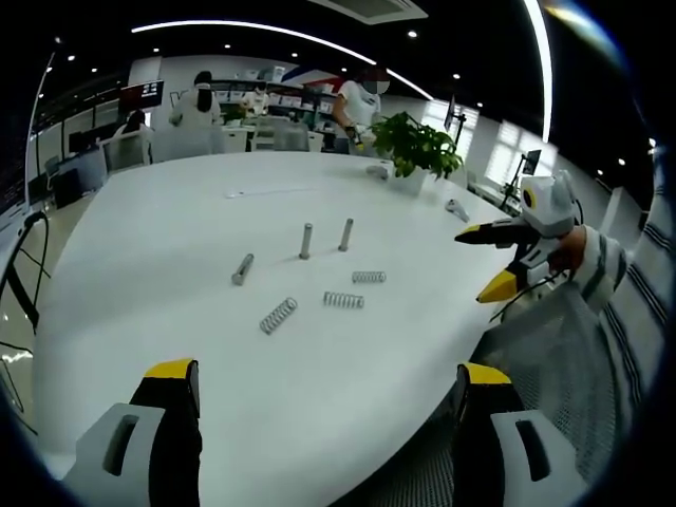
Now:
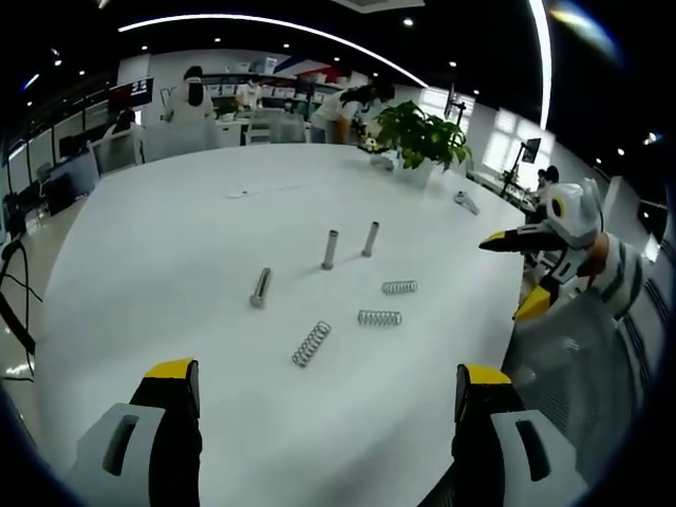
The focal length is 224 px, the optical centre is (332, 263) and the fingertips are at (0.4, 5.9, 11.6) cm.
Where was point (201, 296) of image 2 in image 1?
[191, 275]
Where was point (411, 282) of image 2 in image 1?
[380, 273]
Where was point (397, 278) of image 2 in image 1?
[367, 269]
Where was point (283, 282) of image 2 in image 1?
[263, 267]
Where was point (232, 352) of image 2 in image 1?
[210, 319]
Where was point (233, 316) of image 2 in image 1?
[216, 291]
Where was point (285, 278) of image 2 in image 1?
[265, 265]
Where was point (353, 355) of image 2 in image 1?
[314, 328]
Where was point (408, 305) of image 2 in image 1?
[374, 292]
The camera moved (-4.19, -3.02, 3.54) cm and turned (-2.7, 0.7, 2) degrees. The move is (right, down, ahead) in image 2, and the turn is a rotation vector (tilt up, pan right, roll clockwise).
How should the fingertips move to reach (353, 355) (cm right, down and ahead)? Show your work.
Match in image 1: (314, 328)
Lens distortion: small
Without the rotation = (314, 328) rotated by (2.7, -0.7, -2) degrees = (314, 317)
Parallax in x = 314 - 353 = -39 px
Pixels from centre = 314 - 332 = -18 px
Depth = (focal length * move right - pixels from centre * move ahead) / parallax = (224 * (-4.19) - (-18) * 3.54) / (-39) = (-938.56 - (-63.72)) / (-39) = -874.84 / (-39) = 22.4 cm
Right of the camera ≈ 2.2 cm
Down from the camera ≈ 9.8 cm
Offset = (right, down, depth) - fingertips = (2.2, 9.8, 22.4) - (0.4, 5.9, 11.6) = (1.8, 3.9, 10.8) cm
If I closed now, would that point be between the fingertips? no
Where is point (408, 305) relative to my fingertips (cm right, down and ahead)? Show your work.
Match in image 1: (374, 292)
Lens distortion: too large to triangulate
Depth by eye ≈ 28.6 cm
Right of the camera ≈ 10.2 cm
Down from the camera ≈ 5.7 cm
Offset = (right, down, depth) - fingertips = (10.2, 5.7, 28.6) - (0.4, 5.9, 11.6) = (9.8, -0.2, 17.0) cm
If I closed now, would that point be between the fingertips? no
